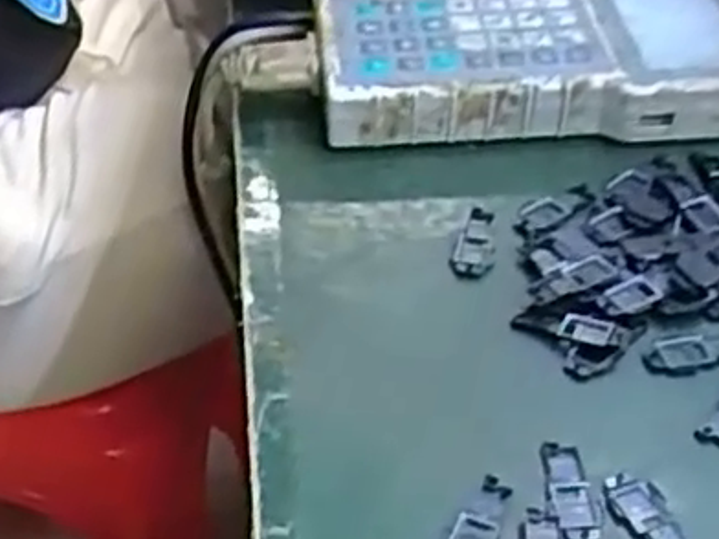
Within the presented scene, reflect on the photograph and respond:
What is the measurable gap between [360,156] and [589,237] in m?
0.106

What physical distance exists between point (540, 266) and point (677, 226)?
2.33 inches

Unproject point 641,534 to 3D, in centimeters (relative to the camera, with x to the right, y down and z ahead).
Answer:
(8.7, 8.3, 37.2)

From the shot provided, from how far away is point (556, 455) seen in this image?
0.393m

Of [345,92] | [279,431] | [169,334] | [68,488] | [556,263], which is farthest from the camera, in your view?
[68,488]

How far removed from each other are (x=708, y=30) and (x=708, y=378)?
196 mm

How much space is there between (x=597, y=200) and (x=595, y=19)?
103mm

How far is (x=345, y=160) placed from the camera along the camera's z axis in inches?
20.39

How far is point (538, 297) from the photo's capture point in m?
0.445

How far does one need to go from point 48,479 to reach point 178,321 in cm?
17.9

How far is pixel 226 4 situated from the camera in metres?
0.646

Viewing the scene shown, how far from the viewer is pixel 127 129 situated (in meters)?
0.727

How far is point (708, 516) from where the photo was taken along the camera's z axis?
37.8 cm

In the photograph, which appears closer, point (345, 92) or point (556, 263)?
point (556, 263)

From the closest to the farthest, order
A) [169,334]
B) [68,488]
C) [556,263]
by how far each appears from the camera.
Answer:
[556,263], [169,334], [68,488]

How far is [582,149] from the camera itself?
1.717ft

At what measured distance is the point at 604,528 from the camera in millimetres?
373

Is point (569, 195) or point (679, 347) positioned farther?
point (569, 195)

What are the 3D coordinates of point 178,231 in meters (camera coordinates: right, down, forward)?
(-0.102, -0.021, 0.667)

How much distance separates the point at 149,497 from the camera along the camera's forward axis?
2.710 ft

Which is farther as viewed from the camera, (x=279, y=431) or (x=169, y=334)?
(x=169, y=334)

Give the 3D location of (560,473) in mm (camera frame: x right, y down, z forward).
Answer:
(65, 67, 388)

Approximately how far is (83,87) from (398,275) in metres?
0.360
